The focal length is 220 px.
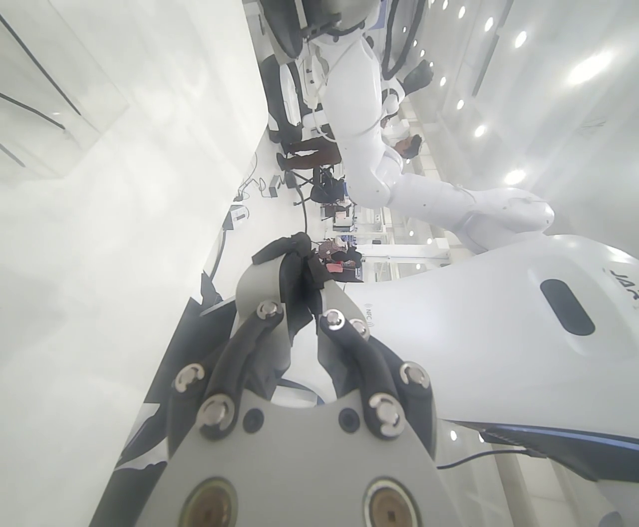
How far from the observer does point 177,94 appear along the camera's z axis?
0.297 meters

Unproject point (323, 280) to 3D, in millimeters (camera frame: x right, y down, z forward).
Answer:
(8, 10, 114)

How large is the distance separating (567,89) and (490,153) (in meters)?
1.191

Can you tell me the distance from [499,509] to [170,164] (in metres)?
4.488

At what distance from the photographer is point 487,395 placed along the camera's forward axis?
0.271 meters

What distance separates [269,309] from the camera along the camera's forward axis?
9.0 centimetres

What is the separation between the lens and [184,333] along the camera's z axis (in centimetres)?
67.9

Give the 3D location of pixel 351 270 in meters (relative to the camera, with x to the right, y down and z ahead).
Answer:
(0.802, 0.153, 4.007)

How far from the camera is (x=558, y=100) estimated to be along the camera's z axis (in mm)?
3208

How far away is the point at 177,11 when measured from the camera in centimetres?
29.6

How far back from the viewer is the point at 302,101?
2.337 m

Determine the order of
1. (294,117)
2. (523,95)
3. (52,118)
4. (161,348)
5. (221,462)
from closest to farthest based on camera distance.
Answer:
(221,462) → (52,118) → (161,348) → (294,117) → (523,95)

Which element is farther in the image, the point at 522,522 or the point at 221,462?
the point at 522,522

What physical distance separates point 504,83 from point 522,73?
0.896 ft

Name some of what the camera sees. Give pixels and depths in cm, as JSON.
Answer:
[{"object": "tray", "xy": [96, 114], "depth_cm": 20.3}]

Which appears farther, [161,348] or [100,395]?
[161,348]

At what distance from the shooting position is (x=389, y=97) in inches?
76.03

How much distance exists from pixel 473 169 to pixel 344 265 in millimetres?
3313
